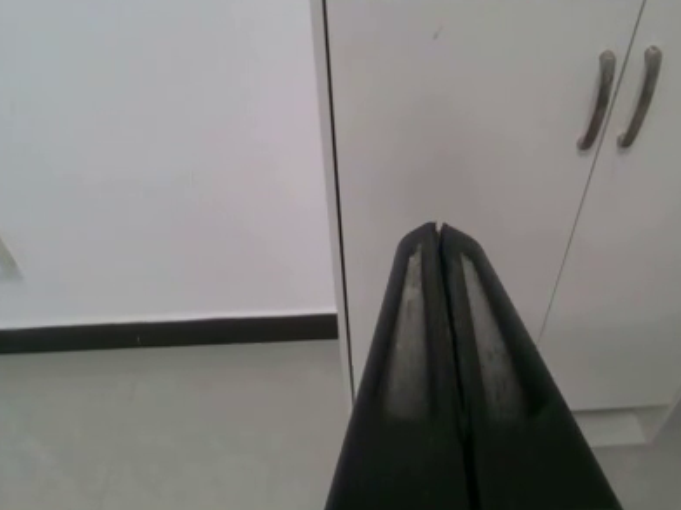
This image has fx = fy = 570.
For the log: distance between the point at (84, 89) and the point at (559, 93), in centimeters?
Just about 56 centimetres.

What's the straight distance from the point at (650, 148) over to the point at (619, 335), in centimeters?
Roughly 28 centimetres.

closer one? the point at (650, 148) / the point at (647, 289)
The point at (650, 148) is in front.

